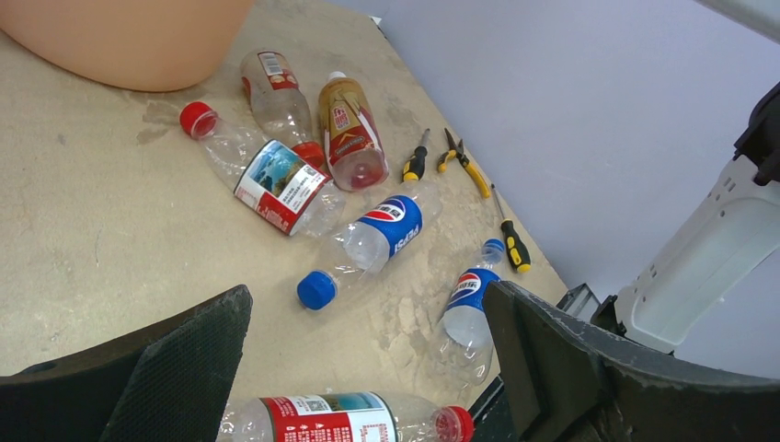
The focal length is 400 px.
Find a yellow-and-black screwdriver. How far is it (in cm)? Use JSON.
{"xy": [518, 255], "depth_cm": 61.9}
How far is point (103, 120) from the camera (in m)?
0.33
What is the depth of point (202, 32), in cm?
35.2
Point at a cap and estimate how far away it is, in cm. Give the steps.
Pixel: (315, 285)
Edge pixels: (303, 303), (329, 277)
Span in the image = sqrt((329 - 303)^2 + (303 - 277)^2) = 37 px
Real span: about 3.3 cm
Depth = focal length * real span / span in the image = 400 * 3.3 / 37 = 35.7 cm
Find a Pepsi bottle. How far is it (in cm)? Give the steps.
Pixel: (359, 249)
Edge pixels: (353, 223), (384, 265)
Span in the image = sqrt((384 - 353)^2 + (265 - 223)^2) = 52 px
Real span: about 5.2 cm
Depth = focal length * real span / span in the image = 400 * 5.2 / 52 = 40.0 cm
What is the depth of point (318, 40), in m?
0.66
